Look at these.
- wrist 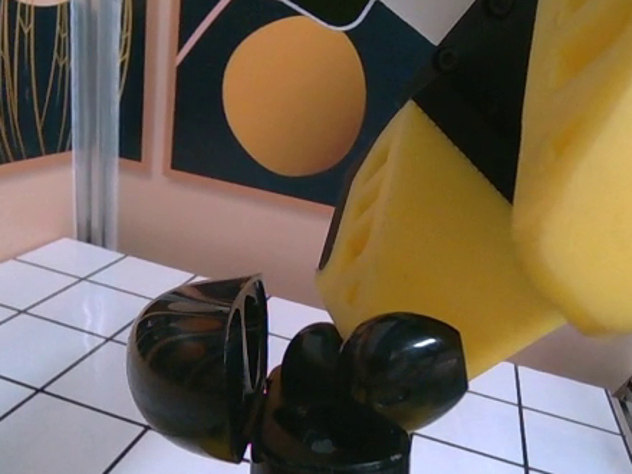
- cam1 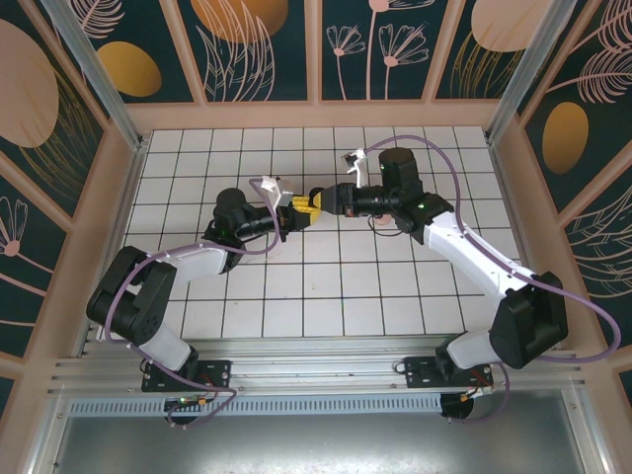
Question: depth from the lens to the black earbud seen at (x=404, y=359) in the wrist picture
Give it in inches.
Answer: 3.0

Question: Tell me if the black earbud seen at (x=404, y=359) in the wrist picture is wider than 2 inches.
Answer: no

